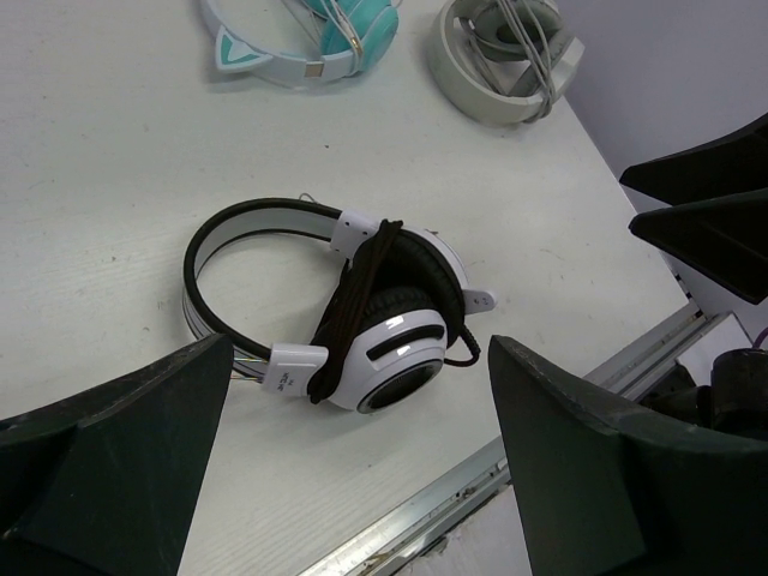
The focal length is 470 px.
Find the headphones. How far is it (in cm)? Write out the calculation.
Pixel: (401, 303)
Opposite edges: (183, 272), (474, 339)
Apparent span = sqrt((474 - 183)^2 + (339 - 272)^2) = 299 px
True span: about 21.2 cm
Depth = focal length * true span / apparent span = 470 * 21.2 / 299 = 33.3 cm
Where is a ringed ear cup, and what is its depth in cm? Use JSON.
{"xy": [499, 47], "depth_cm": 62.3}
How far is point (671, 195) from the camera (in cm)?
34.9
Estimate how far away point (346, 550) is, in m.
0.326
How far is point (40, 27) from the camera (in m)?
0.366
